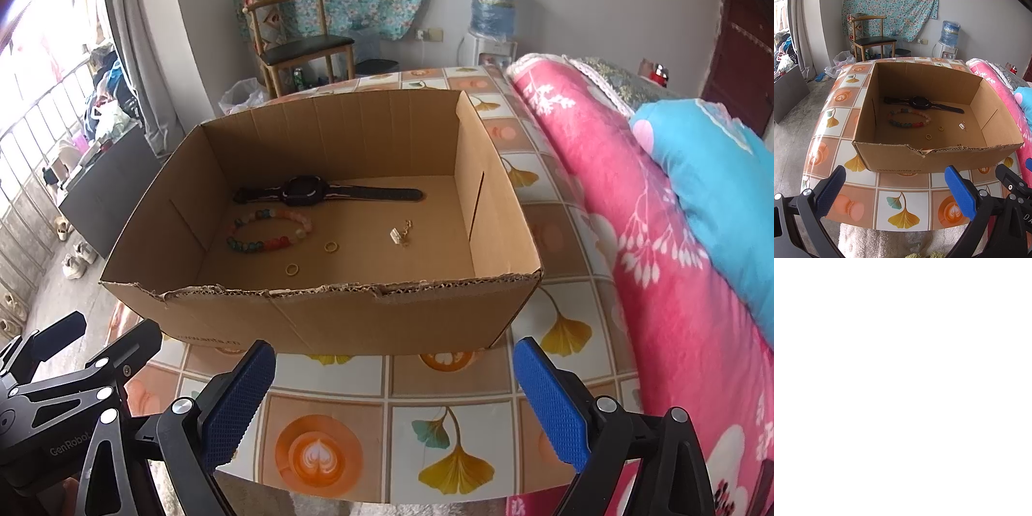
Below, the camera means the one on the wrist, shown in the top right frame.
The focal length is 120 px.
Range to the cardboard box located at 894,157? Answer: 147 mm
What's the distance from my viewpoint to the black watch located at 921,103? Answer: 311 mm
Which of the small gold charm located at 962,125 or the spot at 864,137 is the shorter distance from the camera? Answer: The spot at 864,137
Depth reading at the spot at 973,76? Answer: 272 mm
In terms of depth, which comes first from the camera: the spot at 858,100 or the spot at 831,84? Answer: The spot at 858,100
In three-dimensional space, how far apart are the cardboard box located at 894,157 and the black watch located at 921,103? Answer: 201 mm
